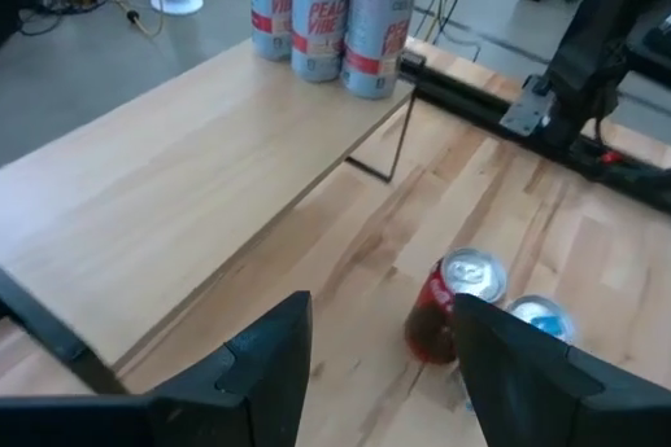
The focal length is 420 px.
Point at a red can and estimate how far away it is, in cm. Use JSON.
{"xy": [466, 272], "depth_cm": 34.3}
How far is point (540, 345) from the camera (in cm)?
7.4
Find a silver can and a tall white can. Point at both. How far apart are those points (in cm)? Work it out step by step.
Silver can: at (536, 310), depth ≈ 31.6 cm
Tall white can: at (383, 34), depth ≈ 37.0 cm
Gap in the image plane ≈ 26.0 cm
Depth gap = 37.0 - 31.6 = 5.4 cm
Total distance = sqrt(gap in the image plane^2 + depth gap^2) = sqrt(26.0^2 + 5.4^2) = 26.6 cm
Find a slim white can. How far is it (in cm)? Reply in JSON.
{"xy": [279, 30], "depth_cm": 43.1}
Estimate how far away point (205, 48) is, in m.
2.24
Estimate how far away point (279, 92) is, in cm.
42.8
